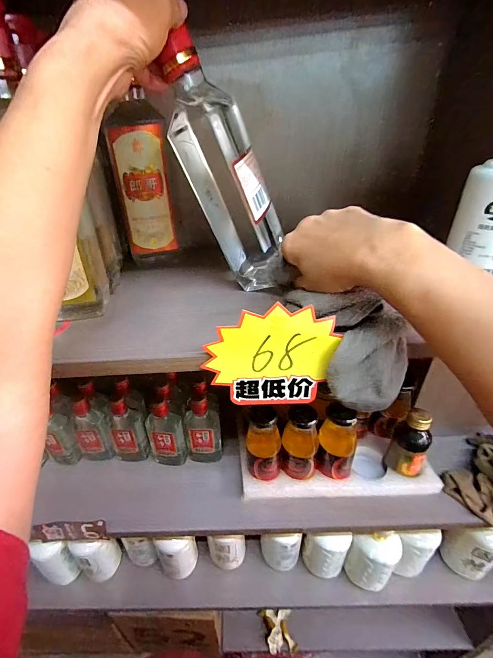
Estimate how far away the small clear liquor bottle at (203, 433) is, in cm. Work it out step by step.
Endpoints: (198, 398), (206, 462)
Actual size: about 10.8 cm
Size in the image = sqrt((206 - 198)^2 + (462 - 398)^2) = 64 px
Focal length: about 310 px
Distance from the camera = focal length * actual size / size in the image = 310 * 10.8 / 64 = 52.3 cm
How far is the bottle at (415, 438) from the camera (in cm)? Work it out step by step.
Endpoints: (414, 408), (412, 477)
Actual size: about 10.2 cm
Size in the image = sqrt((414 - 412)^2 + (477 - 408)^2) = 69 px
Distance from the camera = focal length * actual size / size in the image = 310 * 10.2 / 69 = 45.8 cm
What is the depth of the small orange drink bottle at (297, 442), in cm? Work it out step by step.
Endpoints: (299, 405), (299, 480)
Actual size: about 11.1 cm
Size in the image = 480 - 405 = 75 px
Distance from the camera = focal length * actual size / size in the image = 310 * 11.1 / 75 = 45.9 cm
